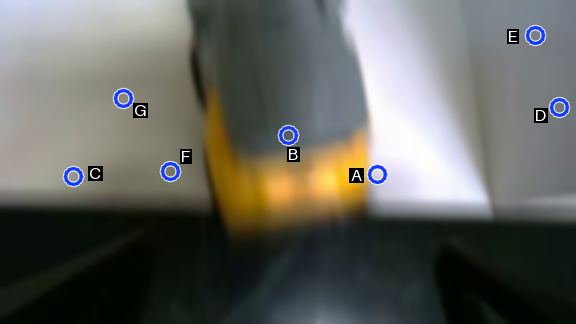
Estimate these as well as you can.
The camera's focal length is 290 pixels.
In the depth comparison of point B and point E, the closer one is point B.
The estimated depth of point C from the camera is 12.7 cm.
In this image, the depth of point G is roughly 13.7 cm.
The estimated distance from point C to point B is 10.3 cm.
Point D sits 11.5 cm from the camera.
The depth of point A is 13.9 cm.
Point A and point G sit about 12.5 cm from each other.
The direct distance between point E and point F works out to 17.1 cm.
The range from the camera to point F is 13.0 cm.
